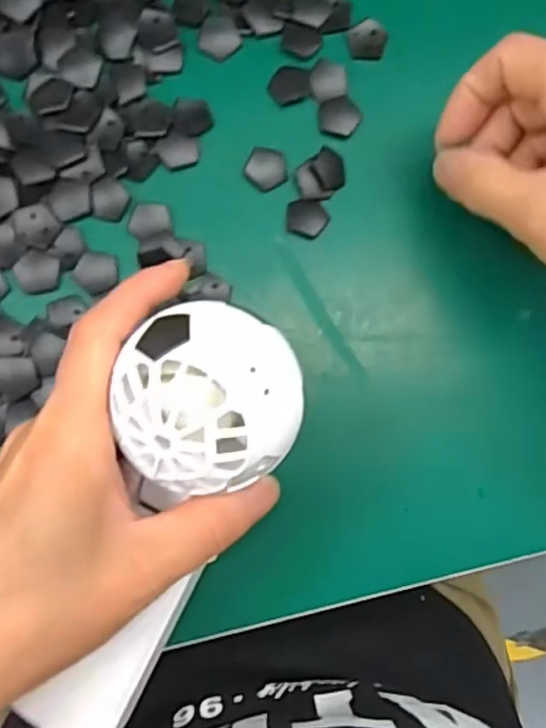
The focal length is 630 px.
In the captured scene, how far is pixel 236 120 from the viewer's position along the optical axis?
285 millimetres

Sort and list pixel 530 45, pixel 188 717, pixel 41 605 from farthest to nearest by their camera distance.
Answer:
pixel 188 717, pixel 530 45, pixel 41 605

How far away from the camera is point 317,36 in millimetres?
291

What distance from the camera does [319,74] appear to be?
28.9cm

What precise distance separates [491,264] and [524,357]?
0.045 m

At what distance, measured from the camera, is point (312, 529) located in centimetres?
27.6

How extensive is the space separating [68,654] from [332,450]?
0.135 metres

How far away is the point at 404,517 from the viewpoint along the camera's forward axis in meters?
0.276

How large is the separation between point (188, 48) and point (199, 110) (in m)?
0.029

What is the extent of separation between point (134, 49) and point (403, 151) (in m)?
0.129

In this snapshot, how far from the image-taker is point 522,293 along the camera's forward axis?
286 mm

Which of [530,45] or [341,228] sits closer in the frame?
[530,45]

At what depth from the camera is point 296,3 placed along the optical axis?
0.952 feet

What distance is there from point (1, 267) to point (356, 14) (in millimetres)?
198

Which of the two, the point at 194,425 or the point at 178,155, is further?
the point at 178,155

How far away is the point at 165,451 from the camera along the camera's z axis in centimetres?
18.8

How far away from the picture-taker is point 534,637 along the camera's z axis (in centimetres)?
100.3

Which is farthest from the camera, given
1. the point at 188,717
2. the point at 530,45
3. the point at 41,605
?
the point at 188,717

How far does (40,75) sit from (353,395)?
197 millimetres

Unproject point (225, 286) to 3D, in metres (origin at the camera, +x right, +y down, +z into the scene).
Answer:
(-0.021, -0.034, 0.279)

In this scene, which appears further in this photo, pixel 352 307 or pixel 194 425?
pixel 352 307

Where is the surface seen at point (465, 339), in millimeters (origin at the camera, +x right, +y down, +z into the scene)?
(87, -11, 284)

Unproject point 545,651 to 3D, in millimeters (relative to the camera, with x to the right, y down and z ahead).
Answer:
(434, 458, 996)
